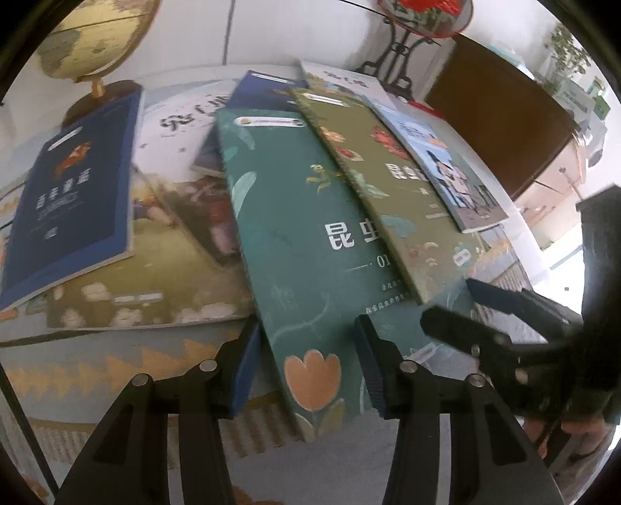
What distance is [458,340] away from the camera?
10.0cm

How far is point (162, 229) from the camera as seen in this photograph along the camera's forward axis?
130mm

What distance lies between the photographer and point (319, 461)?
96 millimetres

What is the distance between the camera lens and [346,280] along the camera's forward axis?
0.132 meters

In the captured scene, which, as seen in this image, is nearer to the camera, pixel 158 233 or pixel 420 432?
pixel 420 432

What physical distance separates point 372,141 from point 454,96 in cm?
47.4

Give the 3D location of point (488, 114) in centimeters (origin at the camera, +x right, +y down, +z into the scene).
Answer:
(40.0, -32.2, 34.0)

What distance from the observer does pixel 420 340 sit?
0.135 m

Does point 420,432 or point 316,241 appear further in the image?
point 316,241

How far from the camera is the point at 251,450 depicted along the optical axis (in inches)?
3.62

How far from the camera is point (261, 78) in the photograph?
23.8 cm

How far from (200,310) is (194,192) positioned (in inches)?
3.14

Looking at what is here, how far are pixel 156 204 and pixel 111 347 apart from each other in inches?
3.85

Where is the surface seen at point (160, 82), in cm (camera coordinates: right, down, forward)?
(-23.3, -27.8, 24.2)

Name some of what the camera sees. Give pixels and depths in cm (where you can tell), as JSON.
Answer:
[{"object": "patterned cloth", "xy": [155, 365], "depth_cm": 10.0}, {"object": "olive book", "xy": [388, 186], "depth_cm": 17.1}, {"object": "brown cabinet", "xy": [496, 127]}, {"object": "navy book", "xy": [77, 186]}, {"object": "black stand", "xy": [403, 58]}, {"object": "teal book", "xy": [307, 232], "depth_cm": 13.5}]

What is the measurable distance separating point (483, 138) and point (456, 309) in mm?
466

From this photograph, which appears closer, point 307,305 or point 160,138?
point 307,305

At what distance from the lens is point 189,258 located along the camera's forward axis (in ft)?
0.414
